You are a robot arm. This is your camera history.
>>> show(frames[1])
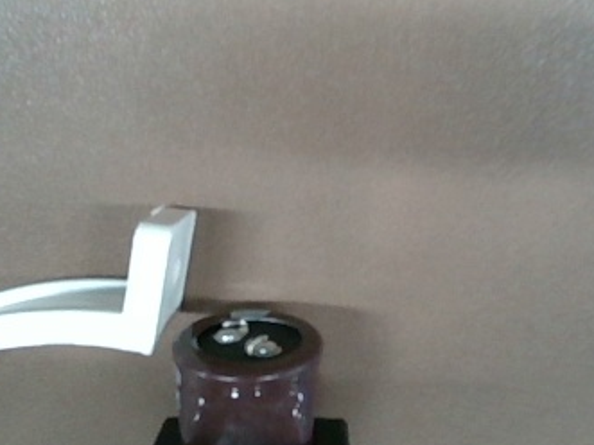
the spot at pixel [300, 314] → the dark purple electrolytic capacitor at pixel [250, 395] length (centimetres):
3
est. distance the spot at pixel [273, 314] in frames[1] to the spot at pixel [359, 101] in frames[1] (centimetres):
5
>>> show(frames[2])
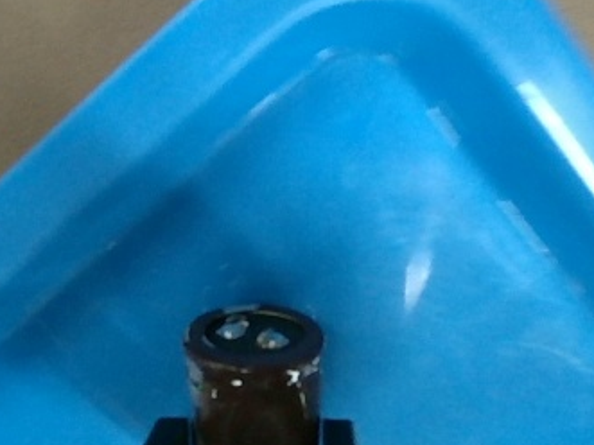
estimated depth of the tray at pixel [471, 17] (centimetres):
11
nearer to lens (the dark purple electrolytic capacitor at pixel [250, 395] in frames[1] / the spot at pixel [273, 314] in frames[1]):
dark purple electrolytic capacitor at pixel [250, 395] in frames[1]
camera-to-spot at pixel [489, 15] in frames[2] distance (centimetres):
11
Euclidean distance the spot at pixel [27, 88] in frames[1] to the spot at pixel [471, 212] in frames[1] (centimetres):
10
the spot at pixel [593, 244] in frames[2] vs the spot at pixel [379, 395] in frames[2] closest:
spot at pixel [593, 244] in frames[2]
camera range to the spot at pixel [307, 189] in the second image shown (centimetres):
15
